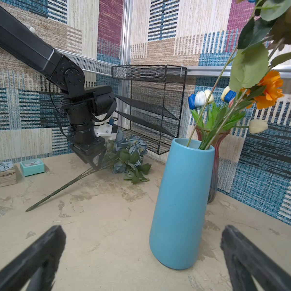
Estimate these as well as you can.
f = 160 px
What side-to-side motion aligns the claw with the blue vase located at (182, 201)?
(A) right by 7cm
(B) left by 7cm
(A)
